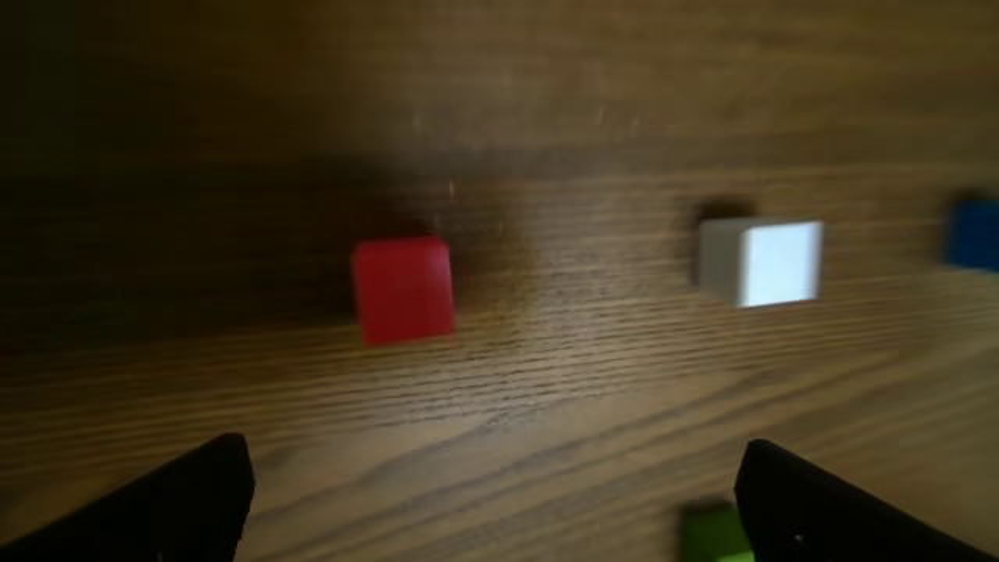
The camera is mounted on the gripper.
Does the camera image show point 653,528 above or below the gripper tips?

below

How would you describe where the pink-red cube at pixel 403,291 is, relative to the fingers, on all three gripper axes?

2.7 cm to the left, 1.1 cm up, 5.1 cm forward

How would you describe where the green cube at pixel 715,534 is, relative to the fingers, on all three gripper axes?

8.6 cm to the right, 10.4 cm down, 6.8 cm forward

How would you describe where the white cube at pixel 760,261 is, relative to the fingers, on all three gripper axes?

8.2 cm to the right, 0.9 cm up, 8.3 cm forward

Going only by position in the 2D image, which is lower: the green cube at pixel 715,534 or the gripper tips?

the green cube at pixel 715,534

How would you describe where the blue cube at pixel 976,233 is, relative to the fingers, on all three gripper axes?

18.5 cm to the right, 0.3 cm up, 12.8 cm forward

